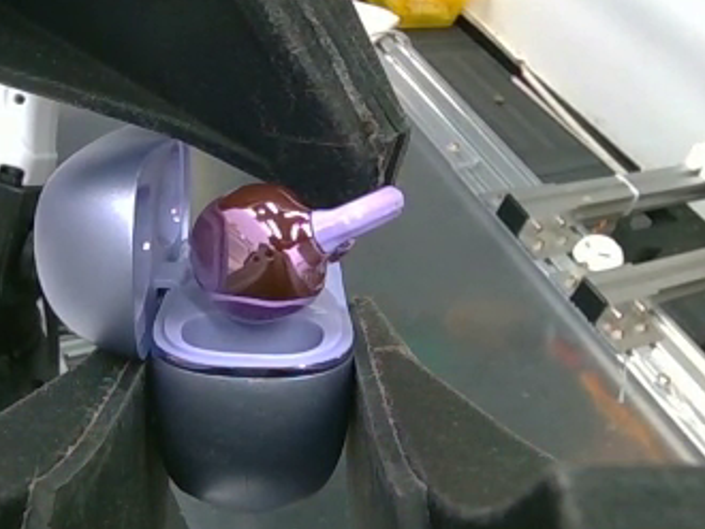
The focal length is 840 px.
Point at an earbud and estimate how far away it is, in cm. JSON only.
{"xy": [263, 250], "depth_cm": 10.3}
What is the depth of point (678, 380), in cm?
67.3
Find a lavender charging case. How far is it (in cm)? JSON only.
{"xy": [251, 399], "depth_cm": 10.2}
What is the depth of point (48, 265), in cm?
10.7
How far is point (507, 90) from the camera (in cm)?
271.8
